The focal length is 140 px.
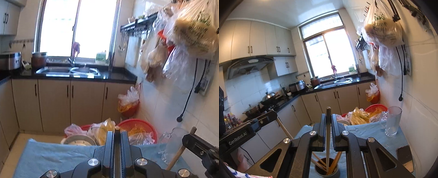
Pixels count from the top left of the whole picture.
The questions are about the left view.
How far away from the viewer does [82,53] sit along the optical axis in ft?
6.270

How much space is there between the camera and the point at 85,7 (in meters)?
1.700

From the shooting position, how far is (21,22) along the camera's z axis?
148.2 centimetres

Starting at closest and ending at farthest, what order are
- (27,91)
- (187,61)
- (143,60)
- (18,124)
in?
(187,61)
(143,60)
(27,91)
(18,124)

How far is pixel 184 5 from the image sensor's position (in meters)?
0.616

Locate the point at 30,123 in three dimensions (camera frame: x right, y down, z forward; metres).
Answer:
(-0.993, 0.398, 1.438)

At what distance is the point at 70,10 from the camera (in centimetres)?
169.5

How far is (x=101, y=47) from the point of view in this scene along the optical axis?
193.2 centimetres

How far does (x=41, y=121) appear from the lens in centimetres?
145.7

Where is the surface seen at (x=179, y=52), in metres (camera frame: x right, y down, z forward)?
(0.357, -0.197, 0.622)

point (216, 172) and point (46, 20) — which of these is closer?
point (216, 172)

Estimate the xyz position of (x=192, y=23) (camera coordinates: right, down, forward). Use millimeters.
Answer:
(326, -271, 422)

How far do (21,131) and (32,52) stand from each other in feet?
3.372

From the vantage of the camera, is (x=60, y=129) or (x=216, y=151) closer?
(x=216, y=151)

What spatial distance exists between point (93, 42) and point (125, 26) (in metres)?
0.565

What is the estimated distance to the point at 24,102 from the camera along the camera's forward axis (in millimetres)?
1338

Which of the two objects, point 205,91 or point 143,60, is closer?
point 205,91

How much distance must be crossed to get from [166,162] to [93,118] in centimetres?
114.7

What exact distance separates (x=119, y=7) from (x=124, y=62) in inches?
32.44

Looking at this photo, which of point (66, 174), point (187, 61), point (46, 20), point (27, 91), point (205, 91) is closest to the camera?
point (66, 174)

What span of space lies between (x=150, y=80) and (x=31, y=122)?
143.3 cm

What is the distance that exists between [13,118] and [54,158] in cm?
127.6

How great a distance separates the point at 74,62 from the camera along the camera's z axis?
1.761 m
